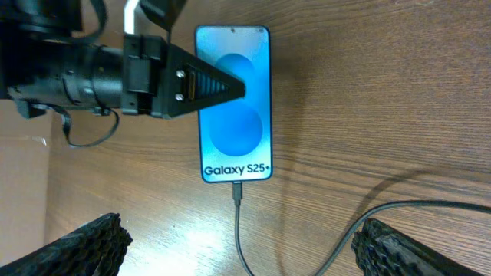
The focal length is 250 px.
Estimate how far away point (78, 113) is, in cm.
64.0
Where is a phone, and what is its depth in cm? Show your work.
Position in the image: (232, 46)
Edge pixels: (232, 26), (238, 180)
Size in pixels = sqrt((238 - 232)^2 + (180 - 26)^2) = 154 px
True size ≈ 15.2 cm
Depth = focal length * true size / size in pixels = 250 * 15.2 / 154 = 24.7 cm
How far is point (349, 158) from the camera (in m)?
0.237
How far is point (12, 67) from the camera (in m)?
0.203
